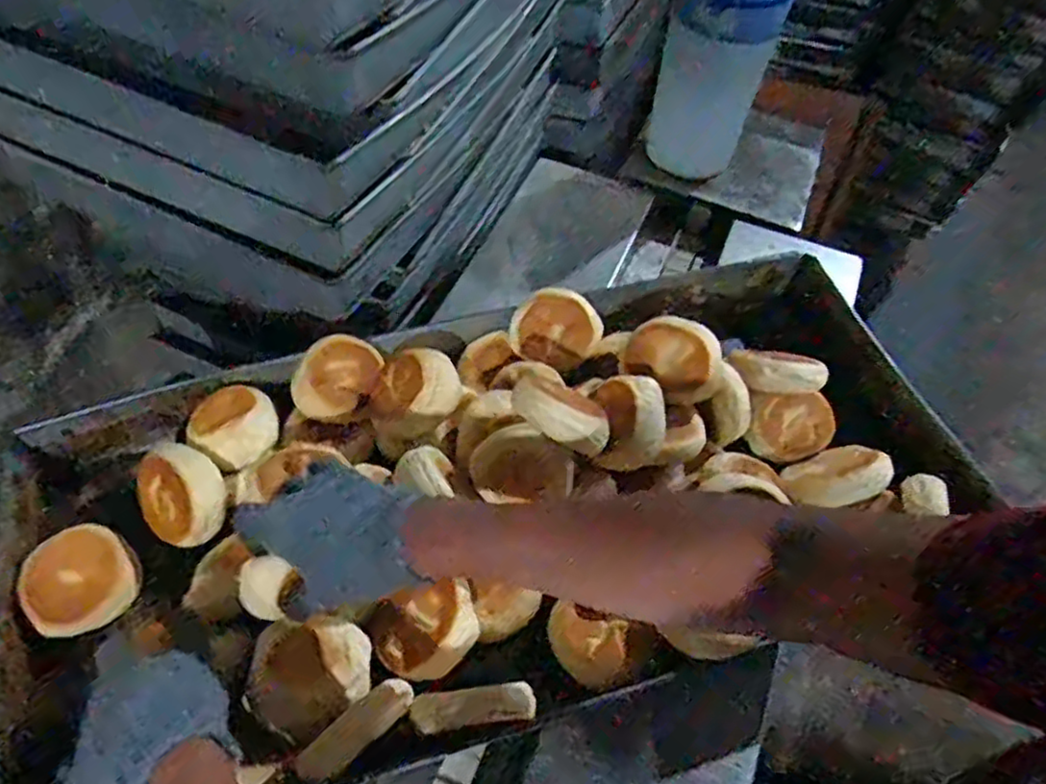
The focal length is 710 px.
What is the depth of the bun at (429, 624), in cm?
55.9
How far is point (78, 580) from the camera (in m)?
0.566
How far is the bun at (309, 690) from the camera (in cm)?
52.4
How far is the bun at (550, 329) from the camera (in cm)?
73.0
